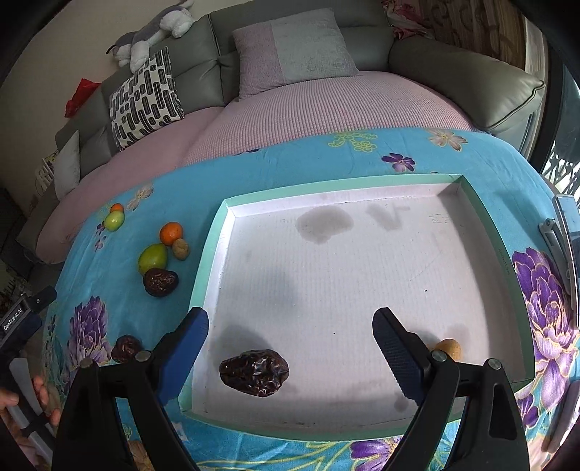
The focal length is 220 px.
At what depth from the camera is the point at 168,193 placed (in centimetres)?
36.2

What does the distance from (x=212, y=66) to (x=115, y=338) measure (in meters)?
1.049

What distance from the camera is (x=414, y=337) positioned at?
0.075 meters

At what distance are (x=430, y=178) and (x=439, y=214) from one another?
42 millimetres

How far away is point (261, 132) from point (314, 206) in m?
0.272

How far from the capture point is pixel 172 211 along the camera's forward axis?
328 millimetres

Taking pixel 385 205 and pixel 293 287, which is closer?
pixel 293 287

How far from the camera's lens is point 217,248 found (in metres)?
0.233

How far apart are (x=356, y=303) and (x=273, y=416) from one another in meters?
0.118

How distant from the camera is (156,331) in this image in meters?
0.209

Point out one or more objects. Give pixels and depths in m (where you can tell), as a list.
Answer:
- shallow tray (213,235): 0.231 m
- dark red date (254,372): 0.135 m
- small tan fruit (450,349)
- tan nut-like fruit (181,249): 0.254 m
- green fruit (153,258): 0.244 m

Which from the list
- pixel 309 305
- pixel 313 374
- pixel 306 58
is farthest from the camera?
pixel 306 58

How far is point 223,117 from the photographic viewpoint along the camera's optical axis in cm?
55.3

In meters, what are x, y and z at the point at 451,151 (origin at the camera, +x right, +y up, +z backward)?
(0.258, 0.155, -0.256)

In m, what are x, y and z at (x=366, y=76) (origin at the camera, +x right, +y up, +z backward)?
(0.243, 0.541, -0.511)

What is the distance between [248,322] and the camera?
0.627ft

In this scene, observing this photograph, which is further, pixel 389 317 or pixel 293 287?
pixel 293 287

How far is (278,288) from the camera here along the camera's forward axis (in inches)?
8.02
